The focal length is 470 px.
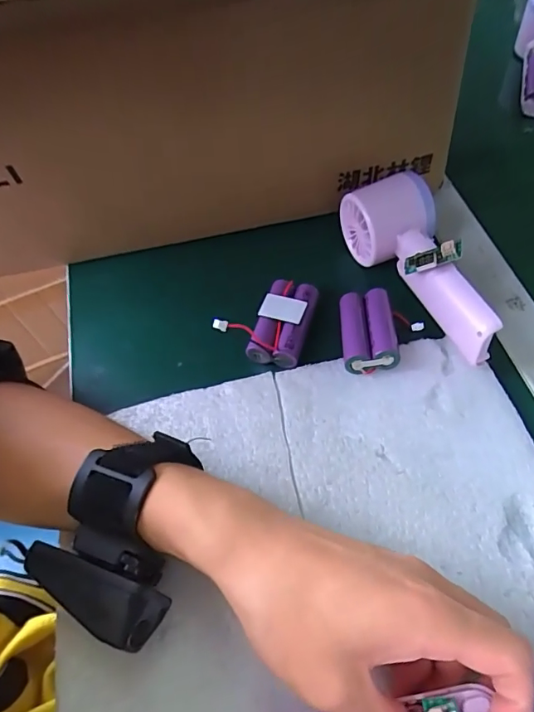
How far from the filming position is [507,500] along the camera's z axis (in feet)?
0.82

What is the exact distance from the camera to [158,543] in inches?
8.10

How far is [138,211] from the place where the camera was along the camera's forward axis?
0.43 m

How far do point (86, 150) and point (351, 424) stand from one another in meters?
0.27

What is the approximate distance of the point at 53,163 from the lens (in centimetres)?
38.4

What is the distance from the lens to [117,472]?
0.706 ft

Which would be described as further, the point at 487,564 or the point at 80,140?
the point at 80,140

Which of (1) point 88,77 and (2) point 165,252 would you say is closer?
(1) point 88,77

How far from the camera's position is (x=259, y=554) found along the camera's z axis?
18.4cm

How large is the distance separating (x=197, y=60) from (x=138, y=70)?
0.114ft

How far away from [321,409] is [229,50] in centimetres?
21.8

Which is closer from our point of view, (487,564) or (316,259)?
(487,564)

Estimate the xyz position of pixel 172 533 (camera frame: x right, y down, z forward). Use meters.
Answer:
(-0.039, 0.075, 0.194)

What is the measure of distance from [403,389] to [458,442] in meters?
0.05

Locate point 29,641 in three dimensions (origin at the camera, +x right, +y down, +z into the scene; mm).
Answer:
(-183, 224, 361)

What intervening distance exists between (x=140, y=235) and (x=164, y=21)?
19.8 cm

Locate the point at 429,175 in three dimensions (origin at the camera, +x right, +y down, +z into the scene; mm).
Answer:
(139, -150, 408)

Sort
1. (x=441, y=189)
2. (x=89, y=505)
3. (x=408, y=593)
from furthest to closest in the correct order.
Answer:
(x=441, y=189), (x=89, y=505), (x=408, y=593)

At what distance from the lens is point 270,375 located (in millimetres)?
319

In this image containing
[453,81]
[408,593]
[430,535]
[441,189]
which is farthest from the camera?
[441,189]

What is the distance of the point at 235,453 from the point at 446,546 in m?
0.13

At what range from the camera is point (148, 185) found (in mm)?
402

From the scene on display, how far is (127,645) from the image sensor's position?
0.20 metres
